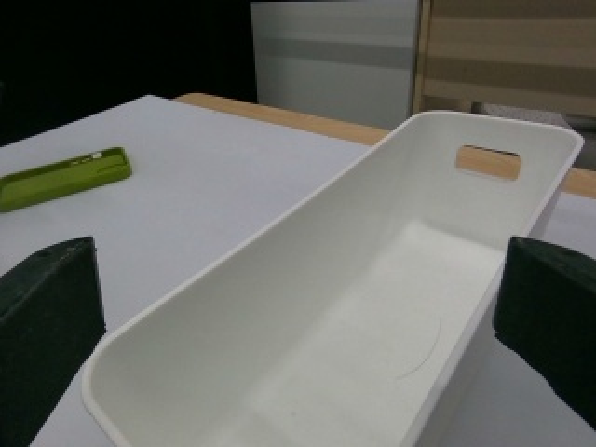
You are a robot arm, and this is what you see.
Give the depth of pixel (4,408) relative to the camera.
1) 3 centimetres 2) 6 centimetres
2) 6 centimetres
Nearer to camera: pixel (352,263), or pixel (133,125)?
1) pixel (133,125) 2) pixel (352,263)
2) pixel (352,263)
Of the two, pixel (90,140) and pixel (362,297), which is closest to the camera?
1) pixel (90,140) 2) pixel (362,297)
2) pixel (362,297)
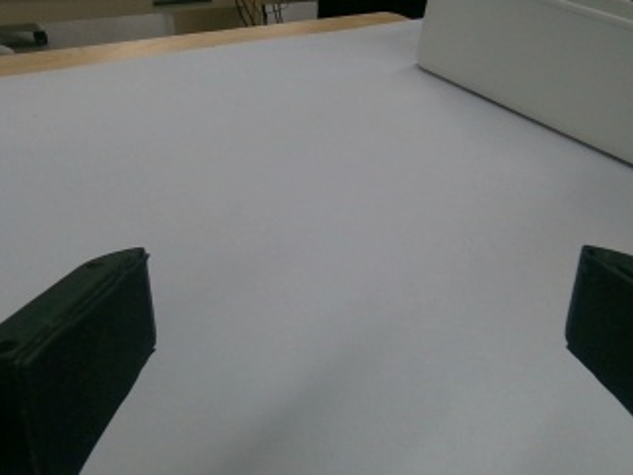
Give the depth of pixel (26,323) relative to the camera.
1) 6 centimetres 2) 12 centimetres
1) 6 centimetres
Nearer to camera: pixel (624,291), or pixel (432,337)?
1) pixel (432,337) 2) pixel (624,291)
2) pixel (624,291)
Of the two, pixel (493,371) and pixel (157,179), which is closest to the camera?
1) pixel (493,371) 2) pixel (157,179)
1) pixel (493,371)
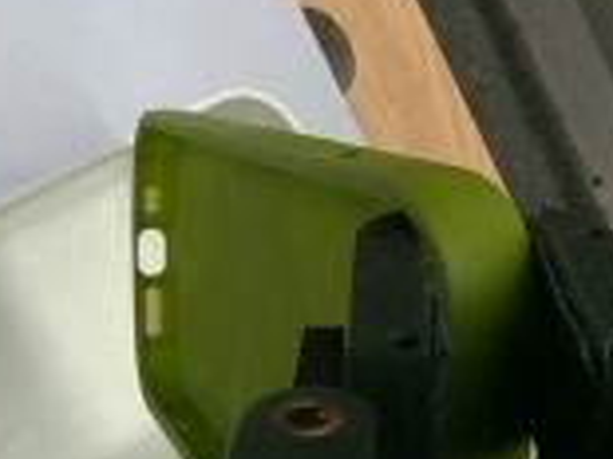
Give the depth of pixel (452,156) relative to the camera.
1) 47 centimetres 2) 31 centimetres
1) 47 centimetres
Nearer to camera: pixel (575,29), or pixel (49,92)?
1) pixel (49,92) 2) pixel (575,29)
1) pixel (49,92)
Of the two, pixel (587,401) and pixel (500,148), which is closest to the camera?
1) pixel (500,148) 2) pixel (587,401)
2) pixel (587,401)
